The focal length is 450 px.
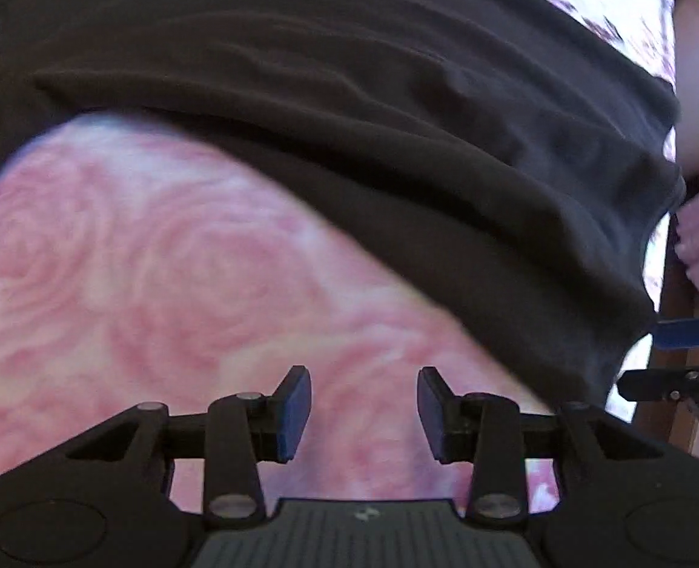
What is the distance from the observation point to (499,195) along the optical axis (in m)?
0.239

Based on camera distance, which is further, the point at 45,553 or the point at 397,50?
the point at 397,50

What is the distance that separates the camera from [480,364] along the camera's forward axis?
0.223 m

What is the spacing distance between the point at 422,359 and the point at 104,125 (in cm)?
23.6

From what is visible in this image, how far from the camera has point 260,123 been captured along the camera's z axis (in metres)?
0.249

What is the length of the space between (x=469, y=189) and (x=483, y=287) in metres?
0.055

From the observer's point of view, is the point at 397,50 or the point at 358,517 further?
the point at 397,50

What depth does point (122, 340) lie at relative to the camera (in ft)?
0.659

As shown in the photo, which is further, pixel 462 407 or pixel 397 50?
pixel 397 50

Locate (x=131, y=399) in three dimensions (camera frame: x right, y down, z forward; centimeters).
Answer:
(-10.3, 5.4, 19.0)

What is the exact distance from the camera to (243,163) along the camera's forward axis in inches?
9.76

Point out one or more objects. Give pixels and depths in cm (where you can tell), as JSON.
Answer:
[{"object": "pink rose-patterned bed cover", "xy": [145, 268], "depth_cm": 21.6}, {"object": "dark brown T-shirt", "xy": [314, 32]}]

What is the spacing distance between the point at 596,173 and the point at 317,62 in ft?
0.672

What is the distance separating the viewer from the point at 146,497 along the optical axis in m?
0.061

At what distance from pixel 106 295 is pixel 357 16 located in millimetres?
256

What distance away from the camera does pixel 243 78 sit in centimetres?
26.2

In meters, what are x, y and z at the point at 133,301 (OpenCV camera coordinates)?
(-0.109, 0.009, 0.209)

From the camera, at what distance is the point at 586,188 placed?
0.270m
